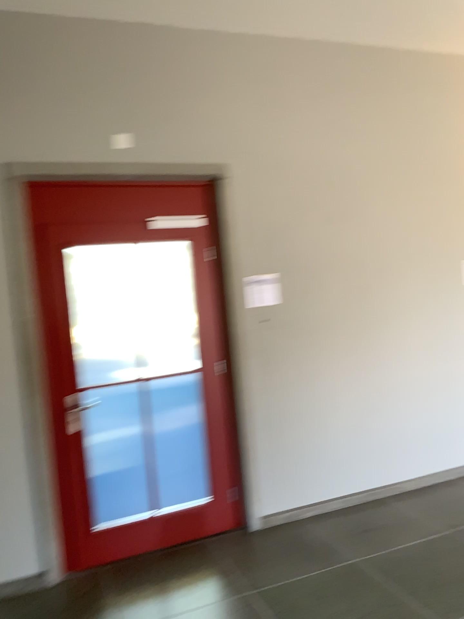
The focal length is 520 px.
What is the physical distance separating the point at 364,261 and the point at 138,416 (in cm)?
197

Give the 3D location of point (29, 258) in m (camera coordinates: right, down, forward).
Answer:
(-1.18, -0.26, 3.01)

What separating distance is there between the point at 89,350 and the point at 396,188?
8.34 feet

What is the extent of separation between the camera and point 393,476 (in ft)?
12.8

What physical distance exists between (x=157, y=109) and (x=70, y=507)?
254 cm

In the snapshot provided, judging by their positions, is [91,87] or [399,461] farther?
[399,461]

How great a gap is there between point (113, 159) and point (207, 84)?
0.84 m

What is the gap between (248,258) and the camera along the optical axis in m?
3.52

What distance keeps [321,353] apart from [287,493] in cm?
100

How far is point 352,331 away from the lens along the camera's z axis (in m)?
3.79

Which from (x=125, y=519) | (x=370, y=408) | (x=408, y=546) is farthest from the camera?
(x=370, y=408)

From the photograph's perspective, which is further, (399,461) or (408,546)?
(399,461)

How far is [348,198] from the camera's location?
3.79 m

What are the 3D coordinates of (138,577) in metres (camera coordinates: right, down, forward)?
(-0.53, 1.57, 2.95)

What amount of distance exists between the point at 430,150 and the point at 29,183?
2963mm

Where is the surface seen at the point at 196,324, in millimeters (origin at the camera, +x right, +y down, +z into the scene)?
(-235, 142, 3451)

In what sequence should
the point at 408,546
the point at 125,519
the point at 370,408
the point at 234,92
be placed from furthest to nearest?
the point at 370,408
the point at 234,92
the point at 125,519
the point at 408,546

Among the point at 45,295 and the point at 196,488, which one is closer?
the point at 45,295

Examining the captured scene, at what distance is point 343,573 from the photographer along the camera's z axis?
2.81 metres

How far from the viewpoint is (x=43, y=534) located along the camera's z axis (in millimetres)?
3045

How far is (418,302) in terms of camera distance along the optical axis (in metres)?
3.97

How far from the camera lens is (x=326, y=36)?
3688mm

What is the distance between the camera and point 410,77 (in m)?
3.99
